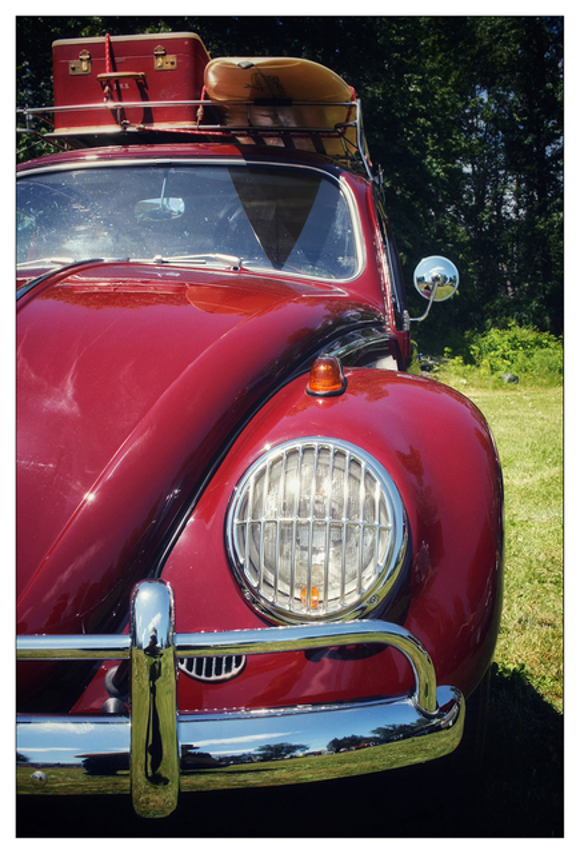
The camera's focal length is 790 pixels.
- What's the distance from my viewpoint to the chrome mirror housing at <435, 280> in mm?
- 1568 millimeters.
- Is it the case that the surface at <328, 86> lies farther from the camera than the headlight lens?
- Yes.
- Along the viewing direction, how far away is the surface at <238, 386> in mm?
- 927 millimeters.
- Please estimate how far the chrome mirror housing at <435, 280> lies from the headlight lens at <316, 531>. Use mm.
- 882 millimeters.
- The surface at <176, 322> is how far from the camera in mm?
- 964 millimeters.
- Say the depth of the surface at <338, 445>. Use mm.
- 858 millimeters.
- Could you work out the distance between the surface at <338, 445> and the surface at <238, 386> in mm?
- 149 millimeters.
